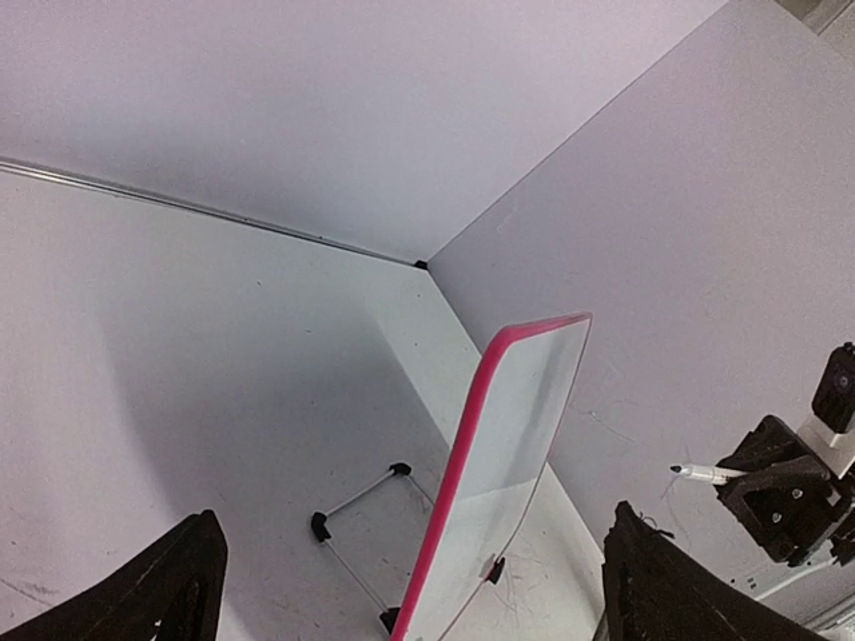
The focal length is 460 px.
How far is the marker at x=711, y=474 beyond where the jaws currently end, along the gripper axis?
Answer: The marker at x=711, y=474 is 8 centimeters ahead.
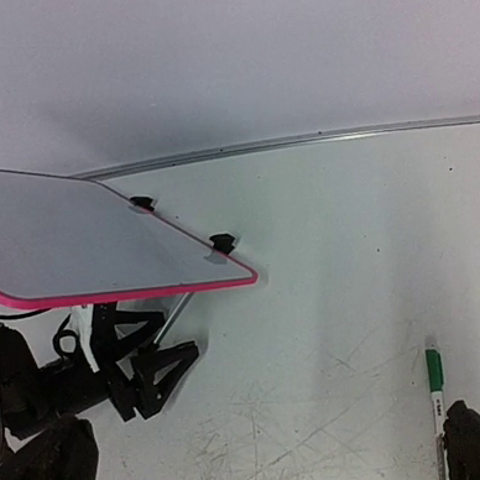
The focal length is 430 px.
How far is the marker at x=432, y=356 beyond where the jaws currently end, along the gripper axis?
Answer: The marker at x=432, y=356 is 22 centimeters ahead.
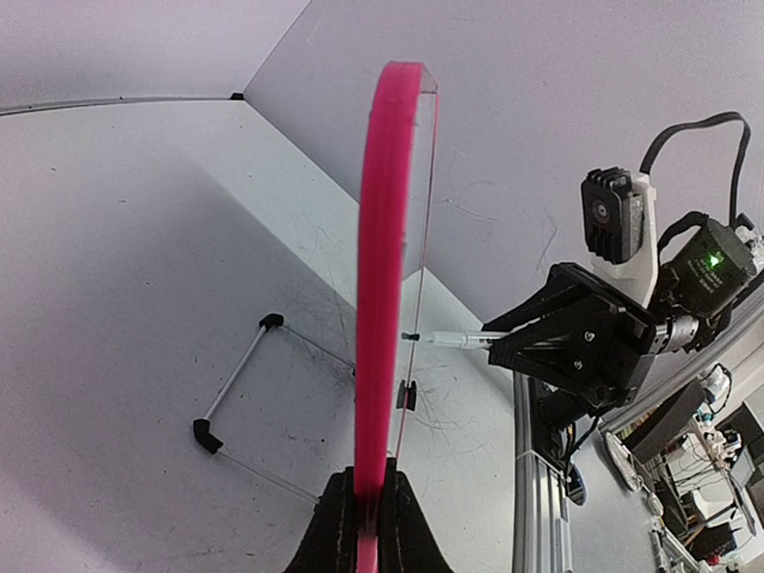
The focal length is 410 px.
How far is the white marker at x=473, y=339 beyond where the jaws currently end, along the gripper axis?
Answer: The white marker at x=473, y=339 is 13 centimeters ahead.
